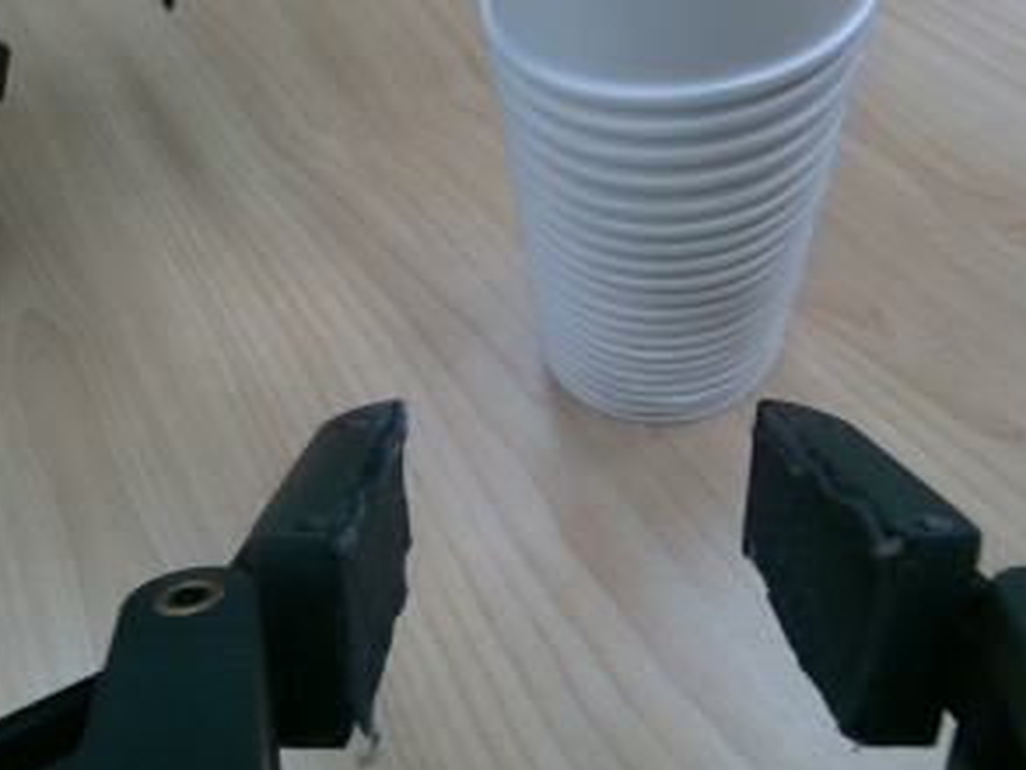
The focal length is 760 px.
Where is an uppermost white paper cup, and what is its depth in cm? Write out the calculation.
Location: (649, 54)
Edges: (505, 54), (835, 54)
Size in the image = 835 - 505 = 330 px
Actual size ~ 5.7 cm
Depth = focal length * actual size / size in the image = 760 * 5.7 / 330 = 13.1 cm
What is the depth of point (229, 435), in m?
0.234
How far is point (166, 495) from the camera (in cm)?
22.7
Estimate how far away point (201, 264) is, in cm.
27.4
